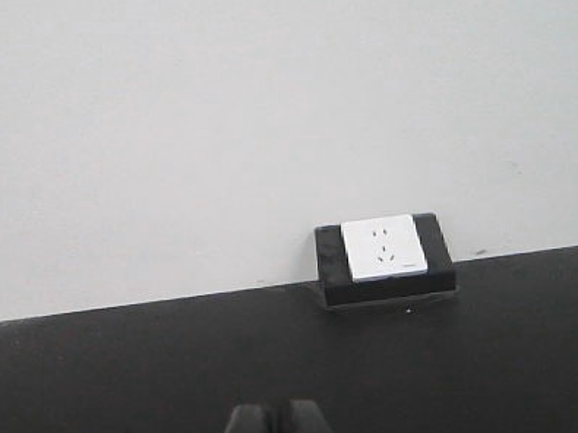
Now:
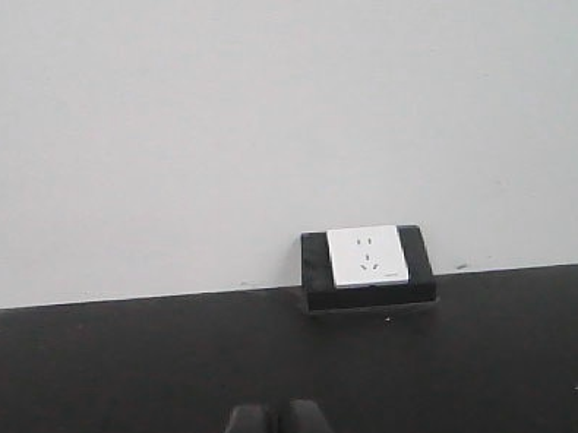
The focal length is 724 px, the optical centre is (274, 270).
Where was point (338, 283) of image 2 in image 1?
[355, 276]
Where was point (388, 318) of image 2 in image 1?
[409, 309]
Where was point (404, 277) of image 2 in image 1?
[422, 266]
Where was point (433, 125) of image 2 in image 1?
[445, 109]
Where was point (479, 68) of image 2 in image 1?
[488, 48]
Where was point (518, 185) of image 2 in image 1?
[535, 166]
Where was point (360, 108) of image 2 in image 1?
[369, 98]
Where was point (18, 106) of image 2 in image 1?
[24, 115]
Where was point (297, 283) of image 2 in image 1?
[314, 278]
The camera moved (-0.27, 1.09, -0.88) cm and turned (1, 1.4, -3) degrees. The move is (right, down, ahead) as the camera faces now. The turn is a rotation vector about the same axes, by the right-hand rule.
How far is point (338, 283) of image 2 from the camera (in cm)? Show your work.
Match in image 1: (355, 276)
Lens distortion: small
With the camera's turn undone = (355, 276) rotated by (-1, -1.4, 3) degrees = (336, 292)
Parallax in y = 292 - 283 = 9 px, too small to triangulate
Depth by eye ~ 81.5 cm
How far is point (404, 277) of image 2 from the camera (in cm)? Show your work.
Match in image 1: (422, 266)
Lens distortion: small
With the camera's turn undone = (422, 266) rotated by (-1, -1.4, 3) degrees = (403, 286)
Parallax in y = 286 - 277 = 9 px, too small to triangulate
Depth by eye ~ 81.8 cm
